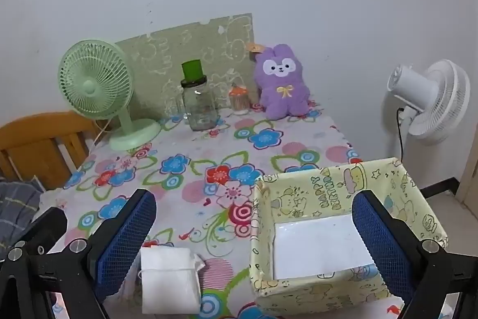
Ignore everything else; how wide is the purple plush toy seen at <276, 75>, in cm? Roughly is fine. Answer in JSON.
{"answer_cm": 12}
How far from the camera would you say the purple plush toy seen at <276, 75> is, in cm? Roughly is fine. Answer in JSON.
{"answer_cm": 67}
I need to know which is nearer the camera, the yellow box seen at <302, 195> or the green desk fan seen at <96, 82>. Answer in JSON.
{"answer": "yellow box"}
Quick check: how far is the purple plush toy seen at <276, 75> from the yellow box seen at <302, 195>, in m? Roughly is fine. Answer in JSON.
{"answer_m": 0.41}
